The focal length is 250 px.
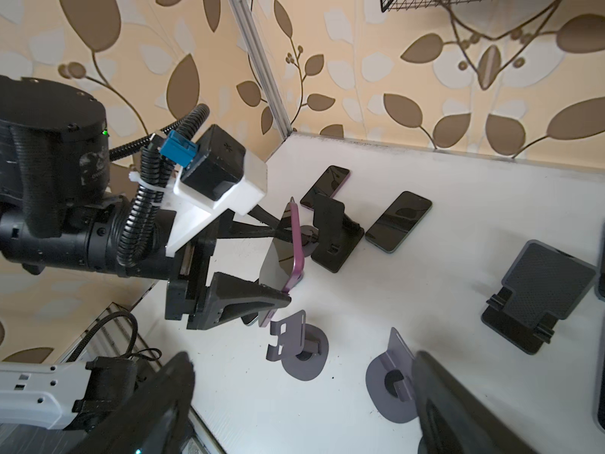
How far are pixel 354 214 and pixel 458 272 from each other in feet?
0.757

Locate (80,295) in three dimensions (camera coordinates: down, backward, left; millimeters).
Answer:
(150, -599, 525)

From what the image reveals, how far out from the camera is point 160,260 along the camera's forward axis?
20.3 centimetres

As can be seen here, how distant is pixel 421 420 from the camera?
90 millimetres

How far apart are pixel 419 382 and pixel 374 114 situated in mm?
702

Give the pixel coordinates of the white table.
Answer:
(441, 306)

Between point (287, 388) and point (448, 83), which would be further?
point (448, 83)

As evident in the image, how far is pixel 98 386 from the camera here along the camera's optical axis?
14.61 inches

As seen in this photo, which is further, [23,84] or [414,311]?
[414,311]

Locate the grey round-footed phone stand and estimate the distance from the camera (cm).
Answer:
(298, 345), 36.5 cm

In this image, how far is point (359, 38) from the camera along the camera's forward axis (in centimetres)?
57.7

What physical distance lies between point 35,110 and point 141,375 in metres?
0.501

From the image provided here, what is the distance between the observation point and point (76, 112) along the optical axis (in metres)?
0.164

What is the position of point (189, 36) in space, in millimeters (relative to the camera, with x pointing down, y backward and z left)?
(-436, -612, 278)

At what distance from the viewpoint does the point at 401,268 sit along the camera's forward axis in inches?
18.92

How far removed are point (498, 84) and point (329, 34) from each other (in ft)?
1.231

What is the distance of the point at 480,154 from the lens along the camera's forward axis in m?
0.601

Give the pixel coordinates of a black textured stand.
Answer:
(543, 290)

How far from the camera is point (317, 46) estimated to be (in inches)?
25.35

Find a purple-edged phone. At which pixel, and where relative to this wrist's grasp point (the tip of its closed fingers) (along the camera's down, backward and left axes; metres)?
(298, 243), offset (-0.034, -0.148, 0.003)
